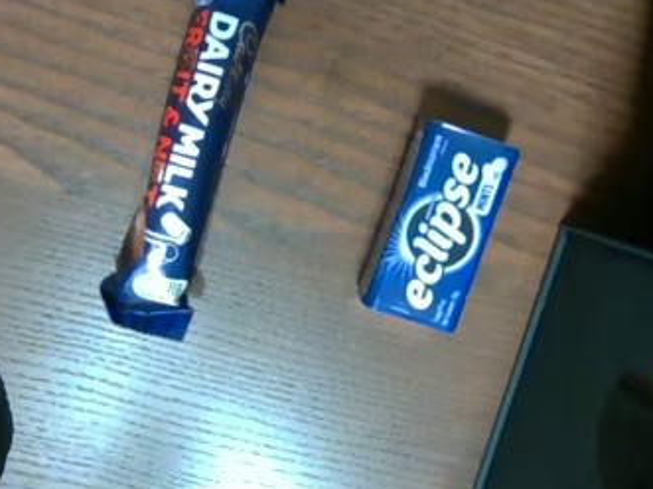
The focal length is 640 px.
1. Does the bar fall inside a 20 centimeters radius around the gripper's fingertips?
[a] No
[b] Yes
[b] Yes
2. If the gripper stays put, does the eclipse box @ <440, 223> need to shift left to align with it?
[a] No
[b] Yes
[b] Yes
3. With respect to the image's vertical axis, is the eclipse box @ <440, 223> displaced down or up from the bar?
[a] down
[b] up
[a] down
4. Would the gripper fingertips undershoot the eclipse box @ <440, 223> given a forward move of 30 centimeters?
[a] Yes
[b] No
[b] No
